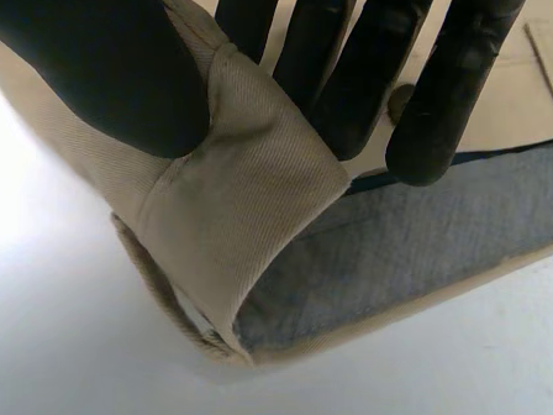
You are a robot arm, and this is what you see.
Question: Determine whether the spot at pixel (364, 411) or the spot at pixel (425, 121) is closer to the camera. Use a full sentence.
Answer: When the spot at pixel (364, 411) and the spot at pixel (425, 121) are compared by distance to the camera, the closer is the spot at pixel (425, 121).

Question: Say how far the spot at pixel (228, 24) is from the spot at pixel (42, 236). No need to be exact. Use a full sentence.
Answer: The actual distance between the spot at pixel (228, 24) and the spot at pixel (42, 236) is close to 3 inches.

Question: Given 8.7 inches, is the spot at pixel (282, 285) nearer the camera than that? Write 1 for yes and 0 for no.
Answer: 1

